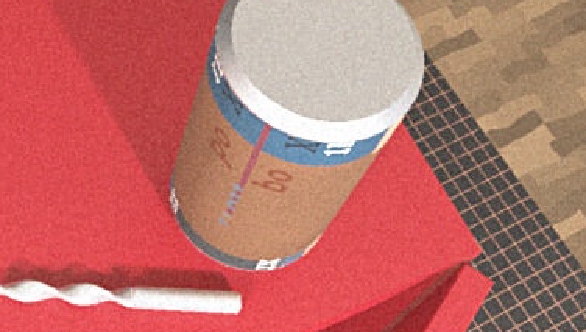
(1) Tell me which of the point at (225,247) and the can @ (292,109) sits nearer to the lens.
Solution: can @ (292,109)
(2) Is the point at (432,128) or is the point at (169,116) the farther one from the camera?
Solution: point at (432,128)
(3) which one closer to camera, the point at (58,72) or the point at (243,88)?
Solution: point at (243,88)
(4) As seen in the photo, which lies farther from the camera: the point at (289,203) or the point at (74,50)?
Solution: point at (74,50)
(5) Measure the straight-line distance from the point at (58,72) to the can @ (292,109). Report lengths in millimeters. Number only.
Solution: 161
